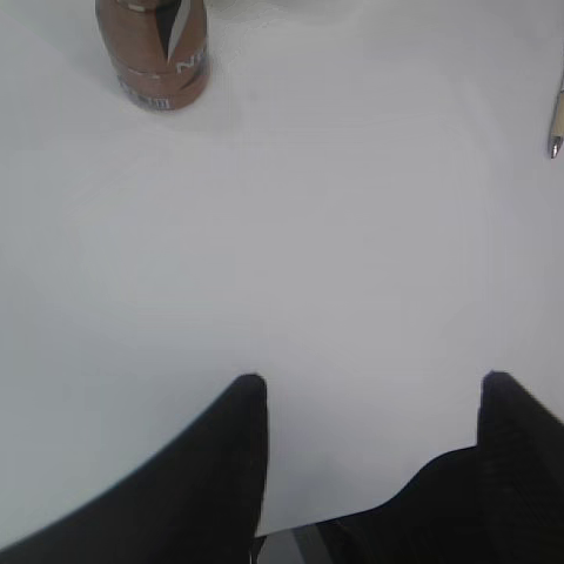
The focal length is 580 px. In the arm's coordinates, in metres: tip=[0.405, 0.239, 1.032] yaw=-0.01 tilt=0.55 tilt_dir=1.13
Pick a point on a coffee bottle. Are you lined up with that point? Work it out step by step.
Coffee bottle: at (155, 38)
Going straight down, the gripper lands at: (269, 362)
Offset right in the image ≈ -0.069 m
Offset up in the image ≈ 0.166 m
Image right, in the arm's axes = (cos(yaw), sin(yaw)) = (cos(-0.01), sin(-0.01)) = (1.000, -0.010)
Image up, in the arm's axes = (-sin(yaw), cos(yaw)) = (0.010, 1.000)
Move = offset right × image right + offset up × image up = -0.069 × (1.000, -0.010) + 0.166 × (0.010, 1.000) = (-0.067, 0.167) m
New position = tip + move = (0.405, 0.239) + (-0.067, 0.167) = (0.338, 0.406) m
Length of the move = √((-0.067)² + 0.167²) = 0.180 m
Lined up (within 0.02 m)? 0.180 ≥ 0.02, so no
